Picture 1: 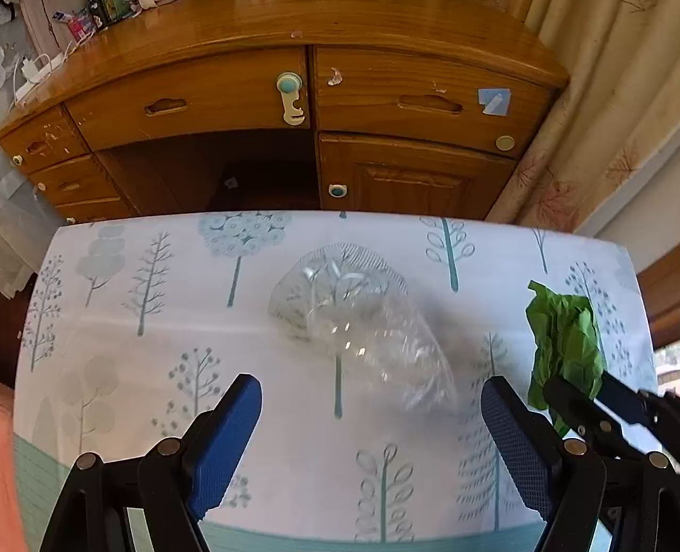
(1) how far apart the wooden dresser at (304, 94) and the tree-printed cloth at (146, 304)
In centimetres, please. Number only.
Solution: 35.5
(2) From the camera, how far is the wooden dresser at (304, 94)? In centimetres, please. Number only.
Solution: 41.7
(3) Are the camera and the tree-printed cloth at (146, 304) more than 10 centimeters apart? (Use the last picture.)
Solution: Yes.
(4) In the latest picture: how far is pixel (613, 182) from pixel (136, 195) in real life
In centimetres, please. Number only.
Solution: 95.5
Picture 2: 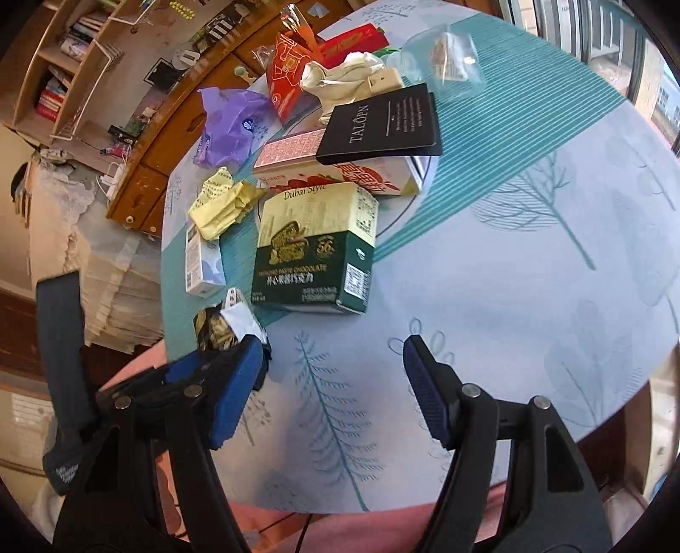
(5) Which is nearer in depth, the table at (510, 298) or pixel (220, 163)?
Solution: table at (510, 298)
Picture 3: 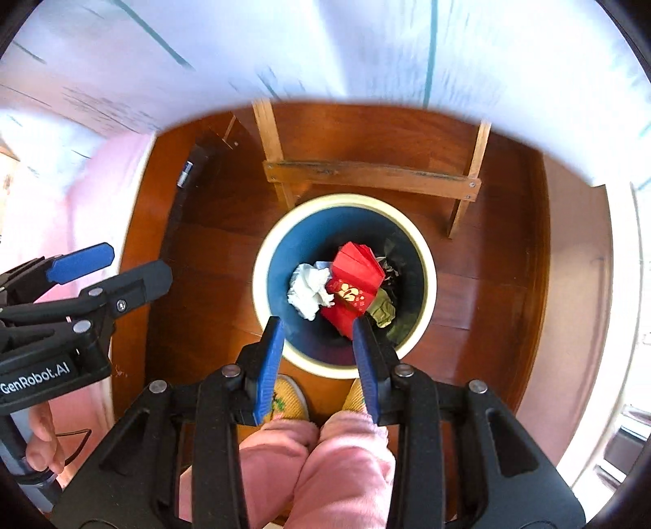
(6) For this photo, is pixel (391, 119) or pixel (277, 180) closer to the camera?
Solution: pixel (277, 180)
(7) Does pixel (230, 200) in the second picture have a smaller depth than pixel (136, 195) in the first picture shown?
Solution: Yes.
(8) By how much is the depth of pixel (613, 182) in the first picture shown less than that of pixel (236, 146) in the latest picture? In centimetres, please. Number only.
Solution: 43.1
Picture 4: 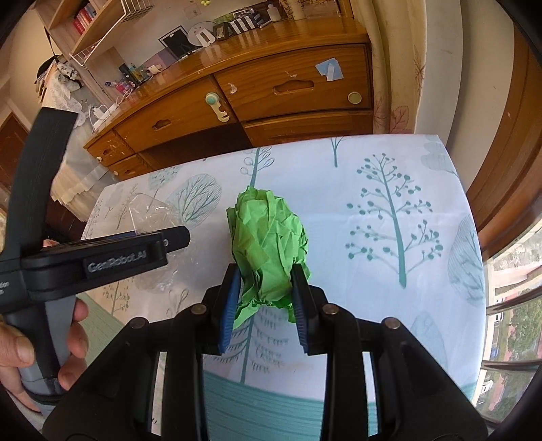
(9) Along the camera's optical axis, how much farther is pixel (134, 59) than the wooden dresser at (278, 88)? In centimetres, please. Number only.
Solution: 33.3
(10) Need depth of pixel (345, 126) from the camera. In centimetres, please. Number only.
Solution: 42.9
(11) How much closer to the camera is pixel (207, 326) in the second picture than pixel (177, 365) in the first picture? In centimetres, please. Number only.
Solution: 4.7
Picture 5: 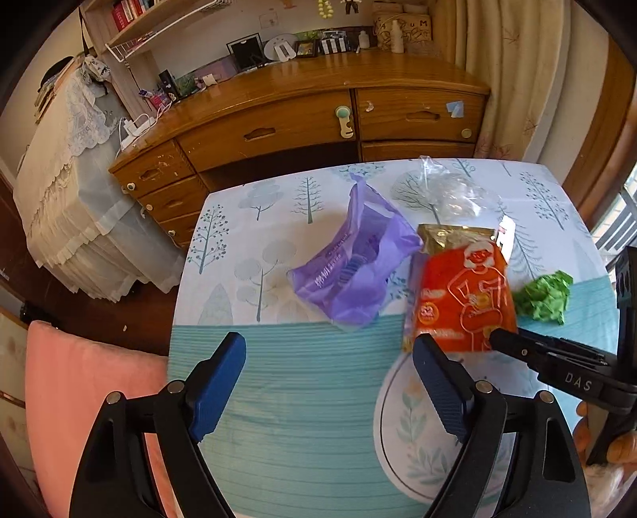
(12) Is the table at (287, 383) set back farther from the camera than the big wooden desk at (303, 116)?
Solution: No.
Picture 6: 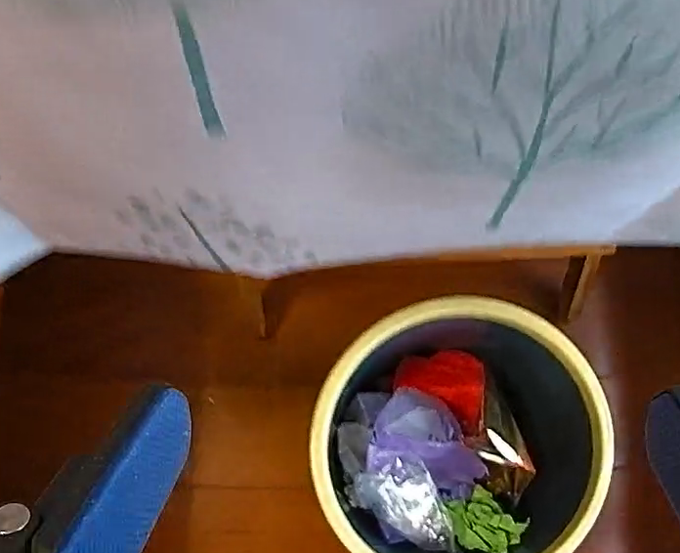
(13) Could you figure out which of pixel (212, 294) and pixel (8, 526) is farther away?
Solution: pixel (212, 294)
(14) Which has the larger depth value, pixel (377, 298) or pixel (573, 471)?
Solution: pixel (377, 298)
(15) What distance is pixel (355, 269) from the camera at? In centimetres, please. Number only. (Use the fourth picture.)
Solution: 14.5
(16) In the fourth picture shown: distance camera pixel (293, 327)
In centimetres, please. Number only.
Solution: 13.8
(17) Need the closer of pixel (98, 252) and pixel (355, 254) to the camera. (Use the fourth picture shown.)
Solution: pixel (98, 252)
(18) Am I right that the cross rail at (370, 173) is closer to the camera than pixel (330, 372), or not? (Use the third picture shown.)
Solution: No.
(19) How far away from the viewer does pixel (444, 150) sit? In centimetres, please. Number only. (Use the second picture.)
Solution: 16.0
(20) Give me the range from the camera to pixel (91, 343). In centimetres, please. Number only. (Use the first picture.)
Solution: 22.6
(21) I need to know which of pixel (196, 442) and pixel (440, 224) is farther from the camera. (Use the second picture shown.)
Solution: pixel (440, 224)
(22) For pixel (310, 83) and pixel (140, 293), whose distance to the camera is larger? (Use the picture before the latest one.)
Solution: pixel (140, 293)
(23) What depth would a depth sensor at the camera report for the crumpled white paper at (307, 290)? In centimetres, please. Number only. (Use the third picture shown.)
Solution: 40.4
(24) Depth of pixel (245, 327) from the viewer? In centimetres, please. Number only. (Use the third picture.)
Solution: 61.4
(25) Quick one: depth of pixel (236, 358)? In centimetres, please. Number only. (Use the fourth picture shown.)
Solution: 13.7
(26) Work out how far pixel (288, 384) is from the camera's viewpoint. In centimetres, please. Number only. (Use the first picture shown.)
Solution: 21.1
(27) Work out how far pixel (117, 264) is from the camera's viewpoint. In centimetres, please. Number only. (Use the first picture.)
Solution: 26.0
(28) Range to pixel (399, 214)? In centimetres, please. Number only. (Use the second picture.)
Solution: 17.1
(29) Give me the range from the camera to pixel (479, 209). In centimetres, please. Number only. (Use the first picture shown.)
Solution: 57.7
